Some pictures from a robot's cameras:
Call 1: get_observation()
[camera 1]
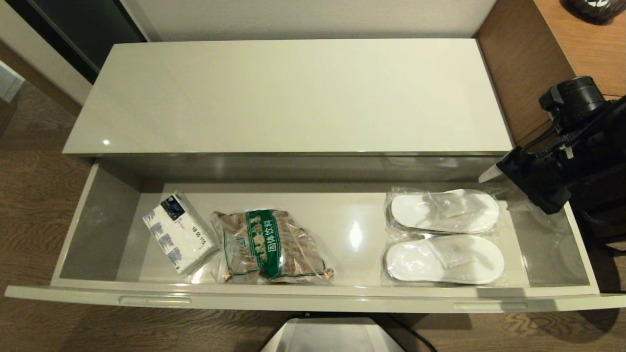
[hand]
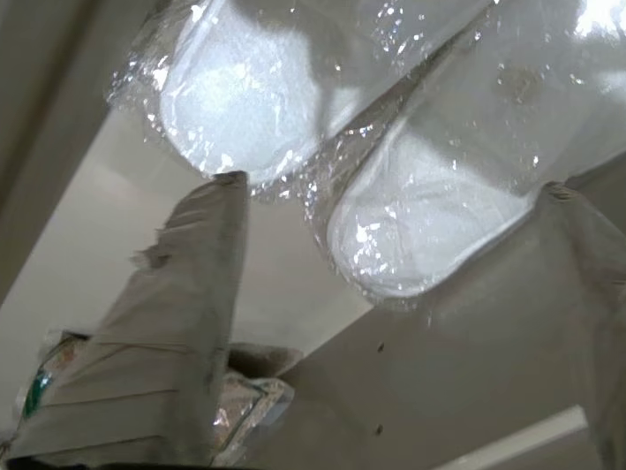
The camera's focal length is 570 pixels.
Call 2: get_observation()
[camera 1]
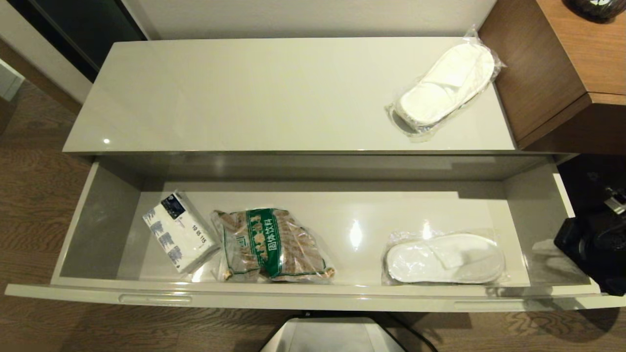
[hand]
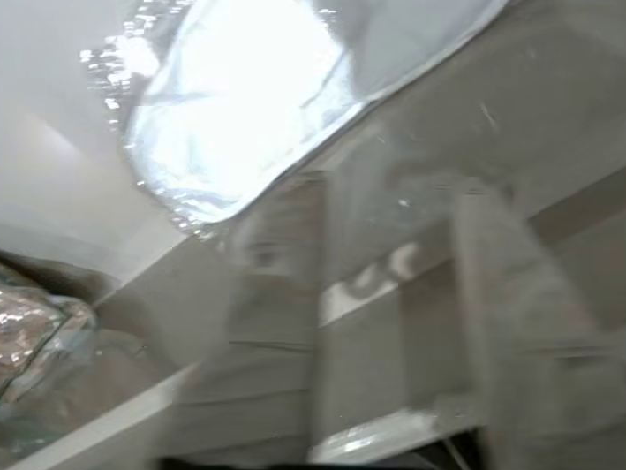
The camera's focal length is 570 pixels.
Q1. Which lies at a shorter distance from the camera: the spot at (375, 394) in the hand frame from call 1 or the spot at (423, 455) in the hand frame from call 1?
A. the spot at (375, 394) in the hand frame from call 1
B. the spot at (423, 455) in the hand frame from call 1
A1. B

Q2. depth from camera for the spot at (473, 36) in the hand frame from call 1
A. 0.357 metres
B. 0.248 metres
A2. B

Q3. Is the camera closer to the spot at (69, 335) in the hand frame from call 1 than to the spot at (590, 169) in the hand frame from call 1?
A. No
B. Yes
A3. A

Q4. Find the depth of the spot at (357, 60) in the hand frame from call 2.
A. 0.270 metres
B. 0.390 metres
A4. A

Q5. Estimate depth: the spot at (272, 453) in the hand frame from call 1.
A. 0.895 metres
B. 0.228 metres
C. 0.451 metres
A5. C

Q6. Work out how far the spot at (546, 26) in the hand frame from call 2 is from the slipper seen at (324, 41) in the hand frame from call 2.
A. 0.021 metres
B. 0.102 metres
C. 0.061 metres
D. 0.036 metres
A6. B

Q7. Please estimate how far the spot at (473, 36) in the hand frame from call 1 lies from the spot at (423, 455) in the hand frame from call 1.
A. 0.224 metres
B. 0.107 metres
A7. A

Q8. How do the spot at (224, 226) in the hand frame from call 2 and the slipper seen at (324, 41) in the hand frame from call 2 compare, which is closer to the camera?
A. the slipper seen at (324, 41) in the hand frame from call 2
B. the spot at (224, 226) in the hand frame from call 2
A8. A

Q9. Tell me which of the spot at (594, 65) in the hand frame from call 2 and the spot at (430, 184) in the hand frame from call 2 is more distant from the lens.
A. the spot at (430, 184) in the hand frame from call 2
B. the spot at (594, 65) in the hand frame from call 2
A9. A

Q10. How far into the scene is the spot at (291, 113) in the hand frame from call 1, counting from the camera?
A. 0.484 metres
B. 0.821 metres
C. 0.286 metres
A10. C

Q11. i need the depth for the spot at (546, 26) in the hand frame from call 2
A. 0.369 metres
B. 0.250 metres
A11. B

